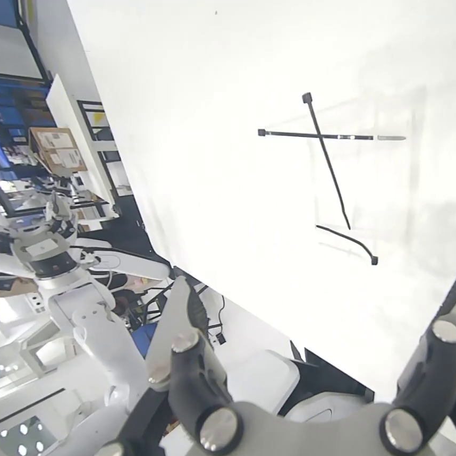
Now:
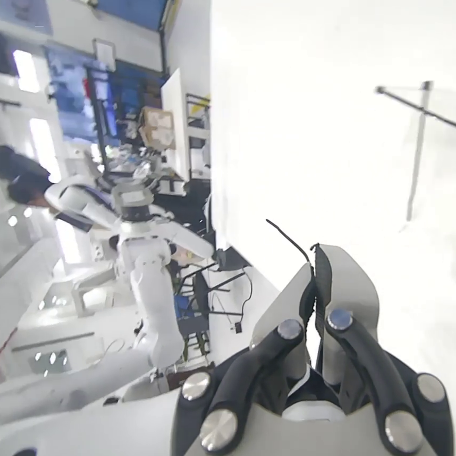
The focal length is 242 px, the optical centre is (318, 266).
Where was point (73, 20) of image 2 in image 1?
out of view
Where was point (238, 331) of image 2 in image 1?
[222, 341]
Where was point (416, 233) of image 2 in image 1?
[354, 234]
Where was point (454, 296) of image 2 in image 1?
[404, 292]
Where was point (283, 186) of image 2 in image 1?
[211, 200]
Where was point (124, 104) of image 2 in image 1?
[7, 127]
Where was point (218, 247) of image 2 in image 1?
[173, 264]
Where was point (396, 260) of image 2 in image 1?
[342, 264]
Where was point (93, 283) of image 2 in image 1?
[43, 337]
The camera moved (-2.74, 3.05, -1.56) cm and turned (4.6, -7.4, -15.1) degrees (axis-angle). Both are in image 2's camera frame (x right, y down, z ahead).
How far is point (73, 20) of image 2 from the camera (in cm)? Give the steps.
In image 1: out of view, so can't triangulate
Depth by eye ≈ 351.0 cm
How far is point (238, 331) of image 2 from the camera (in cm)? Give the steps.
In image 1: (222, 341)
Lens distortion: small
With the camera's turn undone = (222, 341) rotated by (-4.6, 7.4, 15.1) degrees = (236, 335)
Parallax in y = 335 − 331 = 4 px, too small to triangulate
Depth by eye ≈ 312.5 cm
